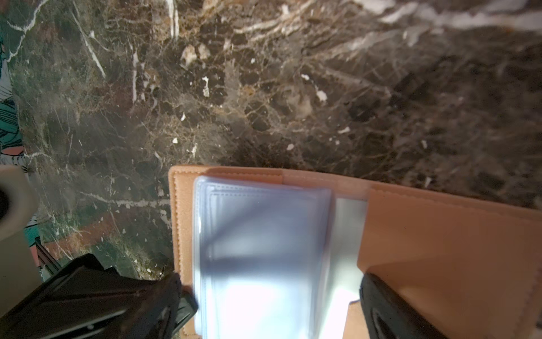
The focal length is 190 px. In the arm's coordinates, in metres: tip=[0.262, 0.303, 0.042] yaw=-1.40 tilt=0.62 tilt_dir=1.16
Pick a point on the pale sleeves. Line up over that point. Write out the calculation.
Pale sleeves: at (257, 234)
Spot straight below the gripper: (274, 275)
Error right in the picture ~ -0.007 m
Error up in the picture ~ 0.022 m
Picture right, in the arm's axes = (cos(yaw), sin(yaw)) = (cos(-1.40), sin(-1.40)) = (0.170, -0.985)
Picture up, in the arm's axes = (-sin(yaw), cos(yaw)) = (0.985, 0.170)
Move = error right * picture right + error up * picture up = -0.007 * (0.170, -0.985) + 0.022 * (0.985, 0.170) = (0.020, 0.011) m
New position = tip + move = (0.262, 0.303) + (0.020, 0.011) = (0.282, 0.314) m
Length of the move = sqrt(0.020**2 + 0.011**2) = 0.023 m
Lined up before moving (within 0.02 m)? 0.023 >= 0.02, so no
